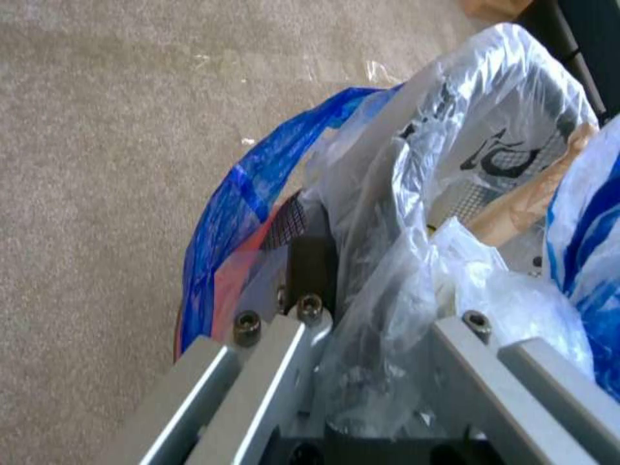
Input: 200 mm: is the spot at (79, 272) farther than that from the camera? Answer yes or no.
Output: yes
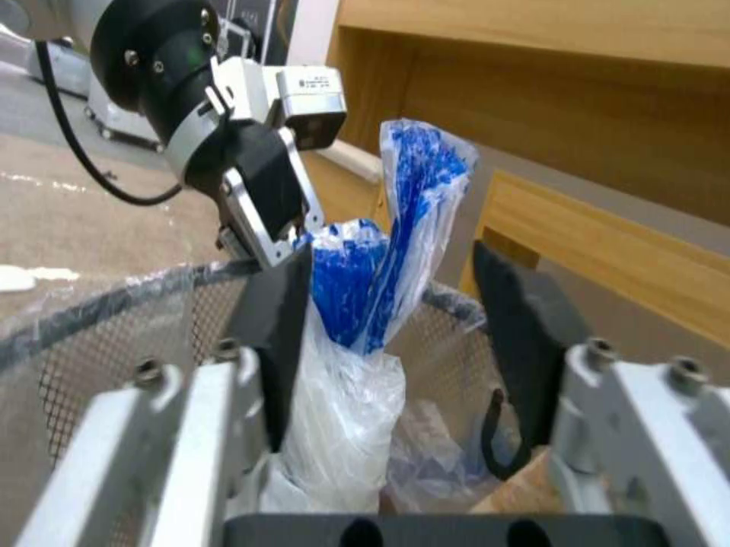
Input: 2000 mm: is the spot at (615, 118) farther than that from the camera? Answer yes or no.
Output: no
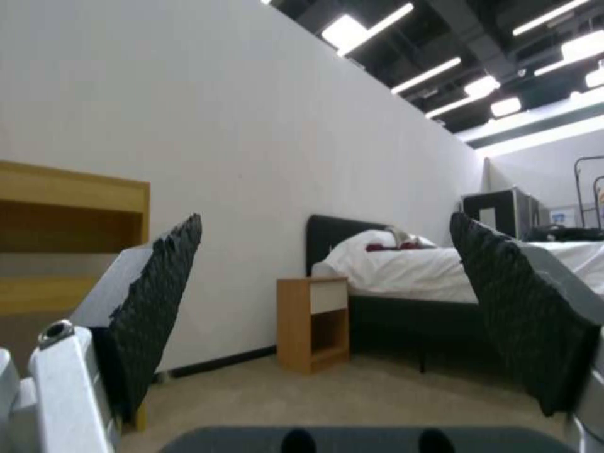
Input: 4000 mm: is the spot at (270, 224) farther than that from the camera? Answer yes or no.
Output: no
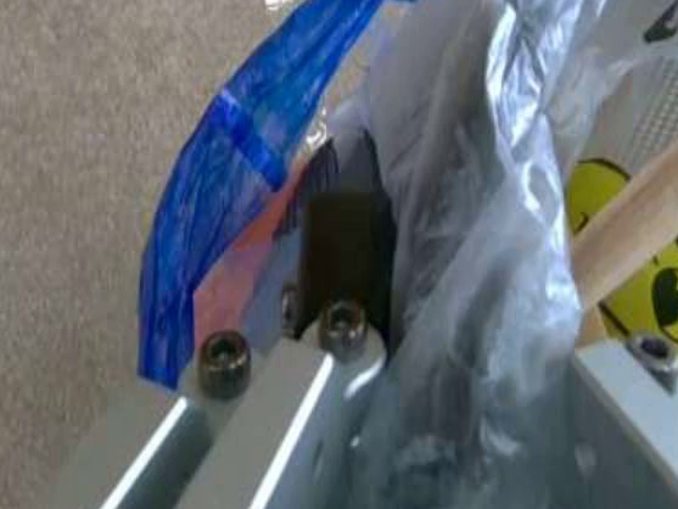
Input: 270 mm: is the spot at (162, 129) farther than that from the camera? Answer yes or no.
Output: yes
